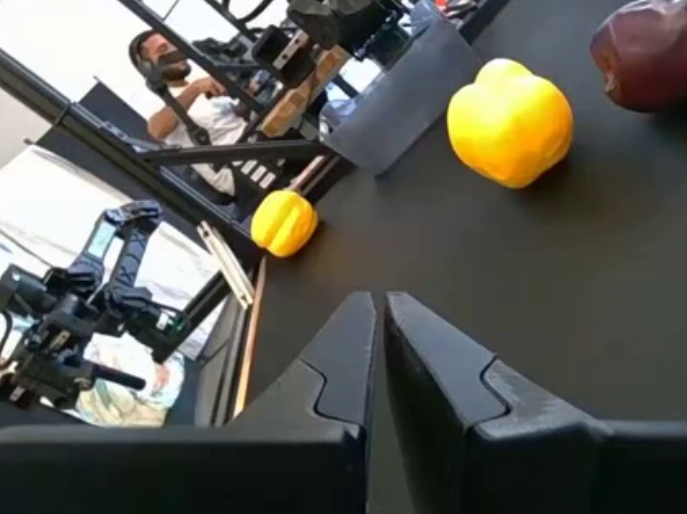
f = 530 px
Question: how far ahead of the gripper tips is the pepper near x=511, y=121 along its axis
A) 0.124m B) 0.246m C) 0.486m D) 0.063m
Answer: B) 0.246m

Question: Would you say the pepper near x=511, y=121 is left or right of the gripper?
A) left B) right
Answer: B) right

